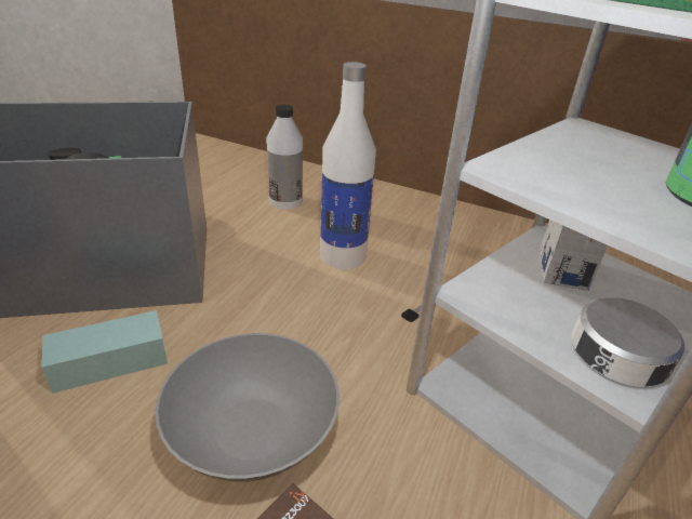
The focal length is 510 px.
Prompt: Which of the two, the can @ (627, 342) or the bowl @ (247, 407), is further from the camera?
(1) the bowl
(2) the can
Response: 1

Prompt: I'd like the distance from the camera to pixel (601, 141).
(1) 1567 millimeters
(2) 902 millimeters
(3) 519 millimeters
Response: 3

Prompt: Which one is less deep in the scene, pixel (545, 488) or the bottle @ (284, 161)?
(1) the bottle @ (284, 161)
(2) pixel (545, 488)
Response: 2

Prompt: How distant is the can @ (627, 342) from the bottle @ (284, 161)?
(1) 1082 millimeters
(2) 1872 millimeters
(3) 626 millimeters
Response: 3

